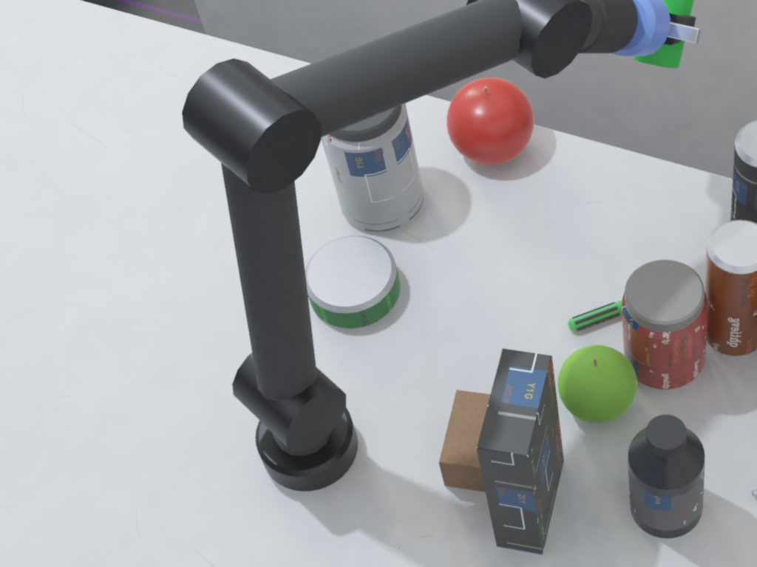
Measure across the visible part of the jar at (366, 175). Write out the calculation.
Real size ~ 7.8 cm
Edges: (334, 184), (417, 161)
Size in pixels = sqrt((417 - 334)**2 + (184 - 161)**2) = 86 px
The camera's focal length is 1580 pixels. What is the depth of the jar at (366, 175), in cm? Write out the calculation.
Distance from the camera = focal length * real size / size in pixels = 1580 * 7.8 / 86 = 143.3 cm
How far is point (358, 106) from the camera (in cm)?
107.7
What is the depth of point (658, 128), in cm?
202.8
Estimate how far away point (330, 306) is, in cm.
140.9
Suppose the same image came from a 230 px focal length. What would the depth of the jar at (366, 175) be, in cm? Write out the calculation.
Distance from the camera = focal length * real size / size in pixels = 230 * 7.8 / 86 = 20.9 cm
